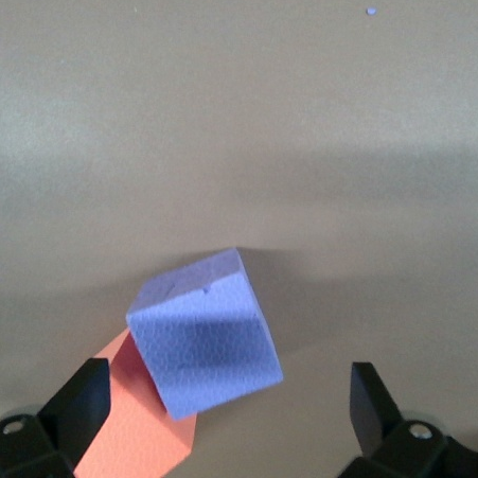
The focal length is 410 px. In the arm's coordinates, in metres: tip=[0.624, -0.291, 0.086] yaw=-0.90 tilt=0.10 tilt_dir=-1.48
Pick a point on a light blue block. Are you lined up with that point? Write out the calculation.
Light blue block: at (195, 319)
Going straight down, the gripper lands at: (229, 351)
Gap right in the picture ≈ -0.015 m
Gap up in the picture ≈ 0.017 m
Picture right, in the arm's axes = (cos(yaw), sin(yaw)) = (cos(-0.90), sin(-0.90)) = (0.622, -0.783)
Picture up, in the arm's axes = (-sin(yaw), cos(yaw)) = (0.783, 0.622)
Move = gap right × picture right + gap up × picture up = -0.015 × (0.622, -0.783) + 0.017 × (0.783, 0.622) = (0.004, 0.022) m
Goal = tip + move = (0.624, -0.291) + (0.004, 0.022) = (0.628, -0.269) m
Length of the move = √(0.004² + 0.022²) = 0.022 m
Lined up (within 0.02 m)? 0.022 ≥ 0.02, so no
